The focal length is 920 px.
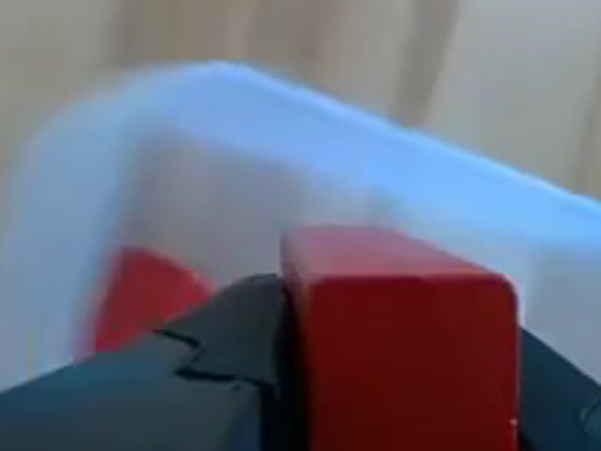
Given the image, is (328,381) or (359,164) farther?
(359,164)

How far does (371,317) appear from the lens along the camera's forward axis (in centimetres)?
6.4

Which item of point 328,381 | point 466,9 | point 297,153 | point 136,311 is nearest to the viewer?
point 328,381

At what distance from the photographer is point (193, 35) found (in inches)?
8.19

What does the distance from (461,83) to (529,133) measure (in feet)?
0.110

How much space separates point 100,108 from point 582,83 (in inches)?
6.42

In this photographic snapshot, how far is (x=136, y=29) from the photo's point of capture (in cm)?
20.0

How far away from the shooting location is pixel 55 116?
0.192 meters

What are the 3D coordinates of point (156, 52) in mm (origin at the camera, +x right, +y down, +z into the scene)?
(-33, -39, 204)

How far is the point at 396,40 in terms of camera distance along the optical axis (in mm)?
244

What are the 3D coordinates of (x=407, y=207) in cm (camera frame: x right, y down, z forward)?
(2.9, -0.5, 25.3)

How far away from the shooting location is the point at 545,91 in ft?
0.922

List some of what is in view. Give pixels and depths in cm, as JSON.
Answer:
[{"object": "red block", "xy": [399, 415], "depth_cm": 6.4}]

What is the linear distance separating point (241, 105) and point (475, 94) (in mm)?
79

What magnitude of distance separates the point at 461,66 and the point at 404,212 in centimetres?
4.5

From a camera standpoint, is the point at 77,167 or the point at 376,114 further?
the point at 376,114

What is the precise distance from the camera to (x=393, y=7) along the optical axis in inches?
9.50

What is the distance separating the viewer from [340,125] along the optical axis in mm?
236
